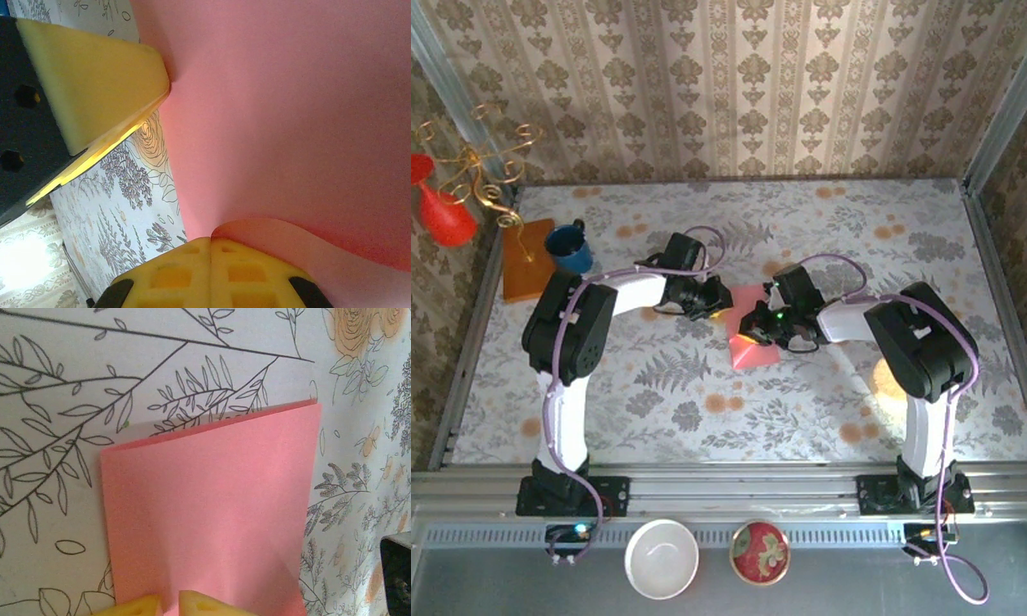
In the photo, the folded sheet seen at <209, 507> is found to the right of the gripper.
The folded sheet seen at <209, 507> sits 9.6 centimetres from the camera.
